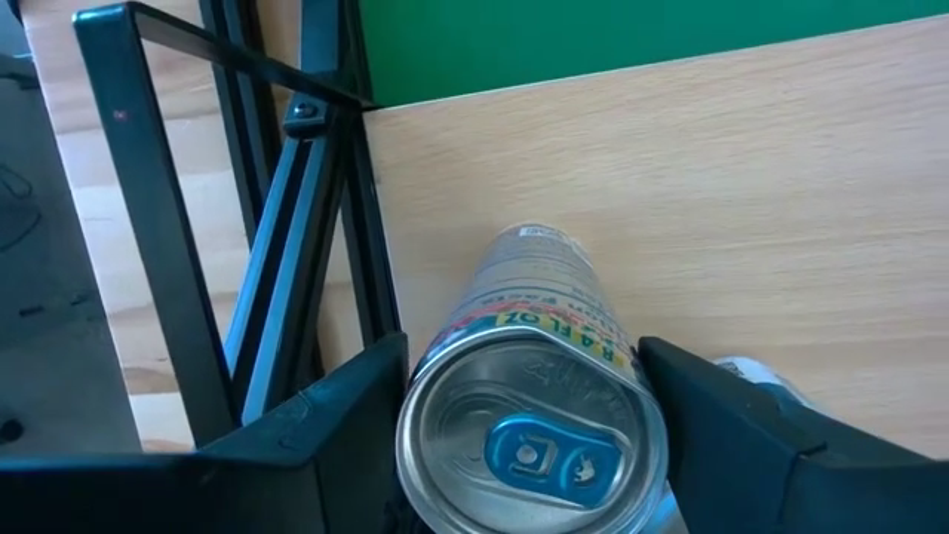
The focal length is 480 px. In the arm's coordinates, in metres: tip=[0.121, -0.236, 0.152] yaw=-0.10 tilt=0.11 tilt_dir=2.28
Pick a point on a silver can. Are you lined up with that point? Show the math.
Silver can: pixel (533, 423)
Where the gripper would land: (523, 355)
Offset right in the image ≈ 0.001 m
Offset up in the image ≈ -0.001 m
Image right, in the arm's axes = (cos(yaw), sin(yaw)) = (cos(-0.10), sin(-0.10)) = (0.995, -0.100)
Image up, in the arm's axes = (-sin(yaw), cos(yaw)) = (0.100, 0.995)
Move = offset right × image right + offset up × image up = 0.001 × (0.995, -0.100) + (-0.001) × (0.100, 0.995) = (0.001, -0.001) m
Target = tip + move = (0.121, -0.236) + (0.001, -0.001) = (0.122, -0.237) m
Length of the move = √(0.001² + (-0.001)²) = 0.001 m
Lined up (within 0.02 m)? 0.001 < 0.02, so yes
